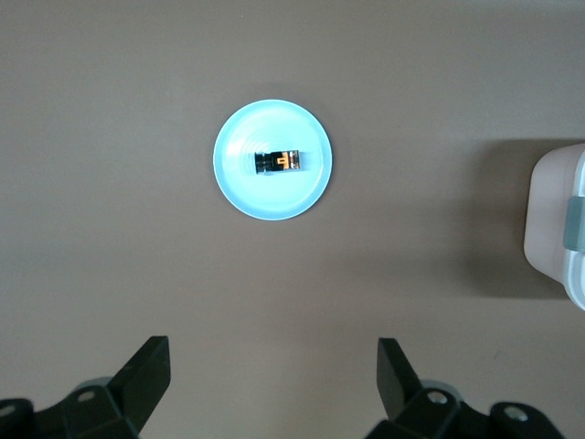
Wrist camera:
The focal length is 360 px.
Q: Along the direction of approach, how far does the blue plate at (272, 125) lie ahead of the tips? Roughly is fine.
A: 16 inches
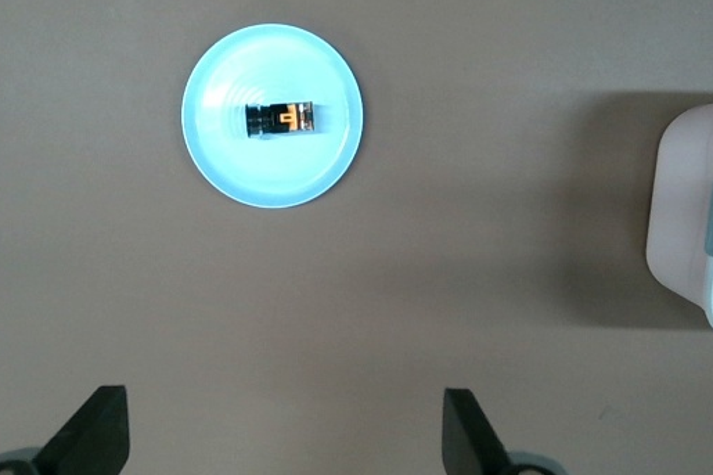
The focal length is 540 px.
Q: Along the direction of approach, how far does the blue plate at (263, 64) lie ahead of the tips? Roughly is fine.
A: 16 inches
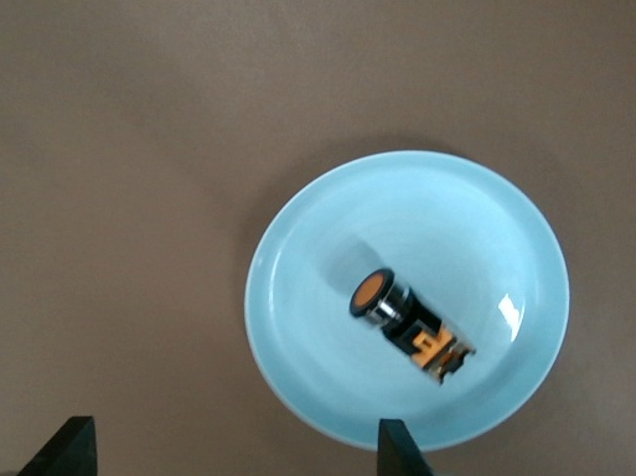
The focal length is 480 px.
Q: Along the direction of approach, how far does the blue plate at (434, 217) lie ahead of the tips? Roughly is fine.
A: 5 inches
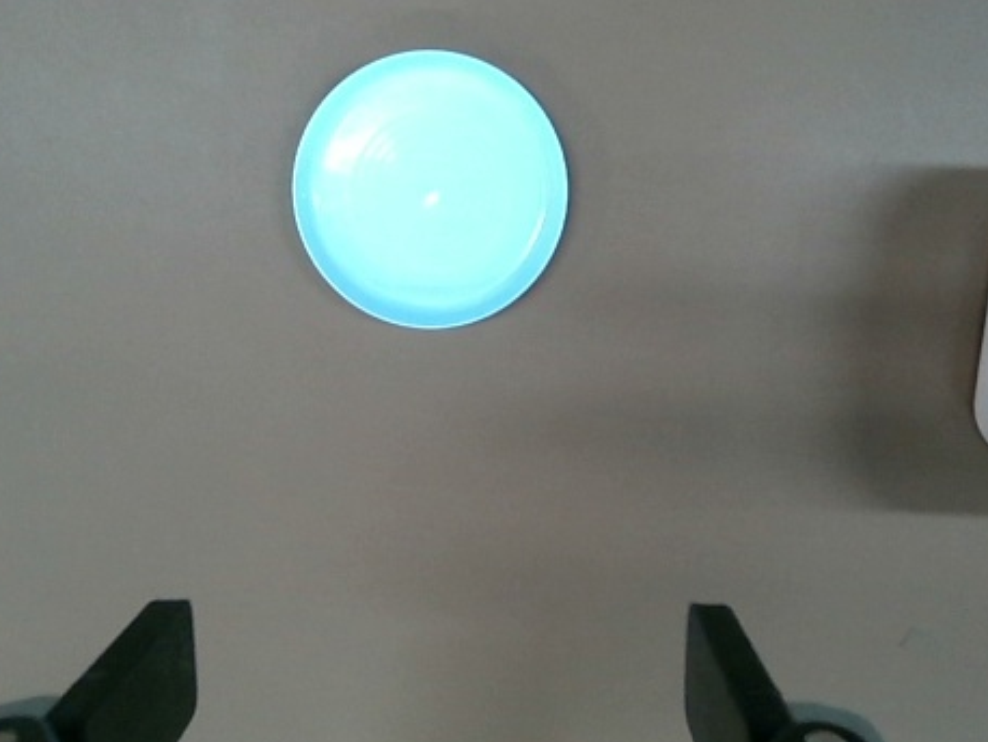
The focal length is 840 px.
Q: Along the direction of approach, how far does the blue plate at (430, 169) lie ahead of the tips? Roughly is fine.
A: 17 inches
